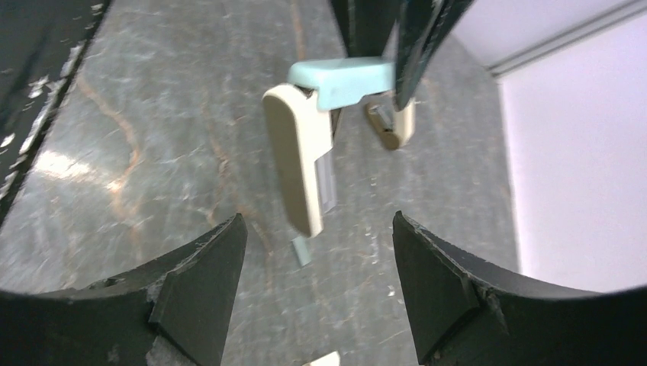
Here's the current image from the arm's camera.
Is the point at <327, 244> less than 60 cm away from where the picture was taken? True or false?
True

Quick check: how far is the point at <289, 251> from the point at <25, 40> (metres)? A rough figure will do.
Around 0.23 m

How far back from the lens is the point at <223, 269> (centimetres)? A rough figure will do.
Around 11 cm

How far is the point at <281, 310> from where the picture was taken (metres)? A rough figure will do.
Around 0.28 m

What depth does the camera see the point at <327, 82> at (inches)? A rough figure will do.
Around 7 in

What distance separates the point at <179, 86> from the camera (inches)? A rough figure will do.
Around 10 in

